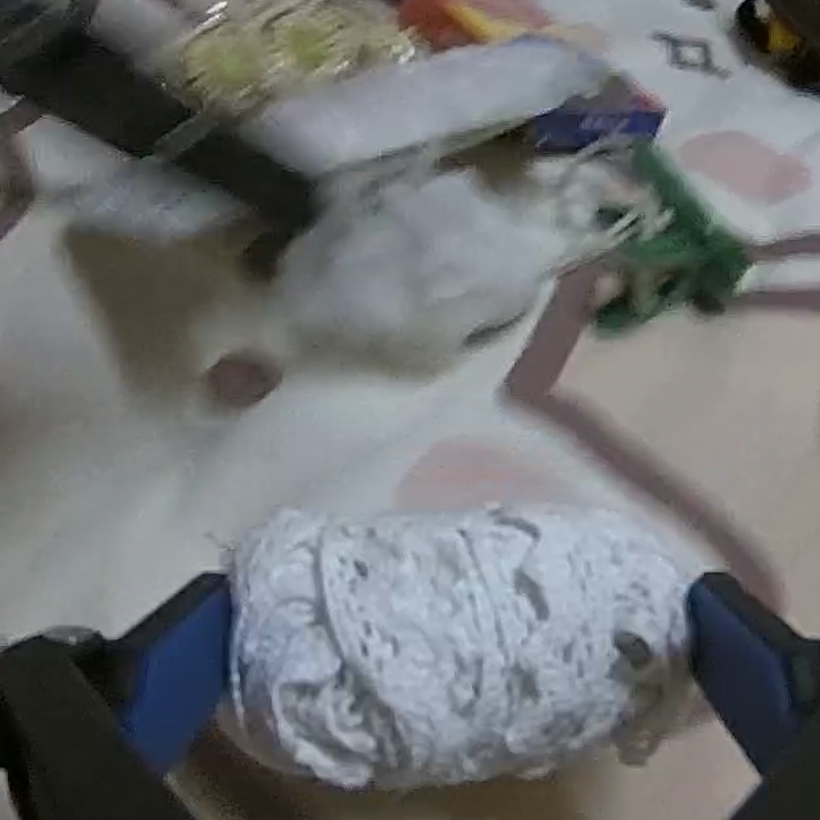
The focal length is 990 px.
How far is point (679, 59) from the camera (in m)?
0.387
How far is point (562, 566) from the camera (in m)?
0.128
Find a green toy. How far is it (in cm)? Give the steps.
Pixel: (682, 263)
Edge pixels: (631, 239), (748, 267)
Size in the image = sqrt((748 - 631)^2 + (267 - 239)^2) = 120 px
Physical size: about 3.5 cm
Depth = focal length * physical size / size in the image = 990 * 3.5 / 120 = 28.9 cm
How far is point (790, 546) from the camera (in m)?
0.228
